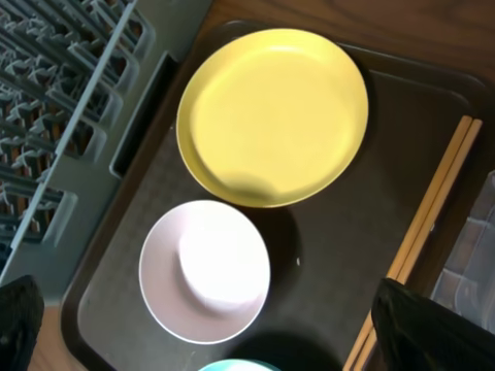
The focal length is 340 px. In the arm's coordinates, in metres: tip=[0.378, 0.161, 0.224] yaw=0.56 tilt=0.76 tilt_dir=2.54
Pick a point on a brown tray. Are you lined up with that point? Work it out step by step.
Brown tray: pixel (337, 232)
Spot straight below the gripper: (293, 283)
Offset right in the image ≈ 0.041 m
Offset up in the image ≈ 0.044 m
Image right, in the arm's axes = (cos(yaw), sin(yaw)) = (cos(0.56), sin(0.56)) = (0.847, 0.531)
Image up, in the arm's axes = (-sin(yaw), cos(yaw)) = (-0.531, 0.847)
Move = offset right × image right + offset up × image up = 0.041 × (0.847, 0.531) + 0.044 × (-0.531, 0.847) = (0.011, 0.059) m
Target = tip + move = (0.378, 0.161) + (0.011, 0.059) = (0.389, 0.220) m
Distance to move = √(0.011² + 0.059²) = 0.060 m
Lined up (within 0.02 m)? 0.060 ≥ 0.02, so no
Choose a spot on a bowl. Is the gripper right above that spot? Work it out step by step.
Bowl: pixel (204, 264)
Spot straight below the gripper: (293, 283)
Offset right in the image ≈ -0.084 m
Offset up in the image ≈ 0.016 m
Image right, in the arm's axes = (cos(yaw), sin(yaw)) = (cos(0.56), sin(0.56)) = (0.847, 0.531)
Image up, in the arm's axes = (-sin(yaw), cos(yaw)) = (-0.531, 0.847)
Move = offset right × image right + offset up × image up = -0.084 × (0.847, 0.531) + 0.016 × (-0.531, 0.847) = (-0.080, -0.031) m
Target = tip + move = (0.378, 0.161) + (-0.080, -0.031) = (0.298, 0.130) m
Distance to move = √((-0.080)² + (-0.031)²) = 0.086 m
Lined up (within 0.02 m)? 0.086 ≥ 0.02, so no
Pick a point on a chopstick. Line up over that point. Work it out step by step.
Chopstick: pixel (457, 150)
Spot straight below the gripper: (293, 283)
Offset right in the image ≈ 0.139 m
Offset up in the image ≈ 0.107 m
Image right, in the arm's axes = (cos(yaw), sin(yaw)) = (cos(0.56), sin(0.56)) = (0.847, 0.531)
Image up, in the arm's axes = (-sin(yaw), cos(yaw)) = (-0.531, 0.847)
Move = offset right × image right + offset up × image up = 0.139 × (0.847, 0.531) + 0.107 × (-0.531, 0.847) = (0.061, 0.164) m
Target = tip + move = (0.378, 0.161) + (0.061, 0.164) = (0.439, 0.325) m
Distance to move = √(0.061² + 0.164²) = 0.175 m
Lined up before the move (within 0.02 m)? 0.175 ≥ 0.02, so no
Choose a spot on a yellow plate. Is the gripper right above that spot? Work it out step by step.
Yellow plate: pixel (273, 107)
Spot straight below the gripper: (293, 283)
Offset right in the image ≈ -0.010 m
Offset up in the image ≈ 0.173 m
Image right, in the arm's axes = (cos(yaw), sin(yaw)) = (cos(0.56), sin(0.56)) = (0.847, 0.531)
Image up, in the arm's axes = (-sin(yaw), cos(yaw)) = (-0.531, 0.847)
Move = offset right × image right + offset up × image up = -0.010 × (0.847, 0.531) + 0.173 × (-0.531, 0.847) = (-0.100, 0.141) m
Target = tip + move = (0.378, 0.161) + (-0.100, 0.141) = (0.278, 0.302) m
Distance to move = √((-0.100)² + 0.141²) = 0.173 m
Lined up (within 0.02 m)? 0.173 ≥ 0.02, so no
